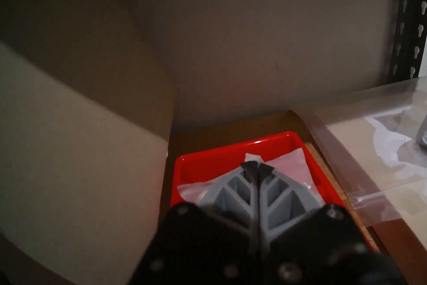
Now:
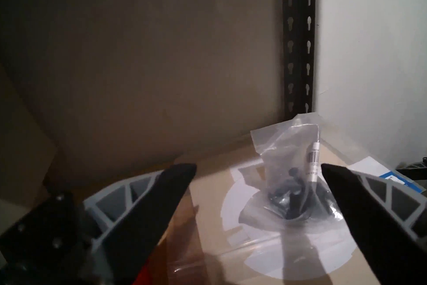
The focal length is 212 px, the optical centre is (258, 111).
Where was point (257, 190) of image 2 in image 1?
[403, 135]
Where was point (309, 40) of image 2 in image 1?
[424, 1]
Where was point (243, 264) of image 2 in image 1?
[422, 195]
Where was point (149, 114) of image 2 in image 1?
[263, 64]
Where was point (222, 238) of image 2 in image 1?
[390, 173]
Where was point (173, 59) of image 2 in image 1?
[295, 7]
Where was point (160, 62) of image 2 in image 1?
[283, 9]
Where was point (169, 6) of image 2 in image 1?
out of view
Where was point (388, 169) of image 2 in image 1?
out of view
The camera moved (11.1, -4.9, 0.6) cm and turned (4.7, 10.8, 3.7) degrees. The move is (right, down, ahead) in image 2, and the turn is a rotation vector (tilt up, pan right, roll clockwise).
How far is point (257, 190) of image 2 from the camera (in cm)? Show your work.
In image 1: (403, 135)
Lens distortion: too large to triangulate
Depth ~ 22.1 cm
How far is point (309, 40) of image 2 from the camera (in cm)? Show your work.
In image 1: (424, 1)
Lens distortion: too large to triangulate
Depth ~ 34.8 cm
